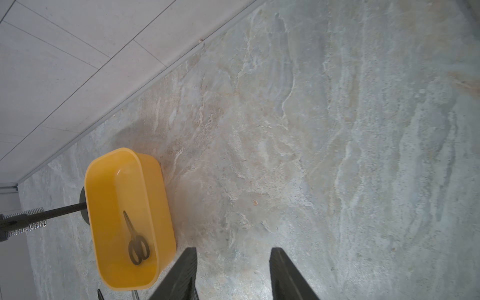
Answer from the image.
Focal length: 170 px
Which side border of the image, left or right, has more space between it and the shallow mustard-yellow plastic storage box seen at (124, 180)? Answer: right
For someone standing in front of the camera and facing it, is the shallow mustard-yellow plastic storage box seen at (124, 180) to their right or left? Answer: right
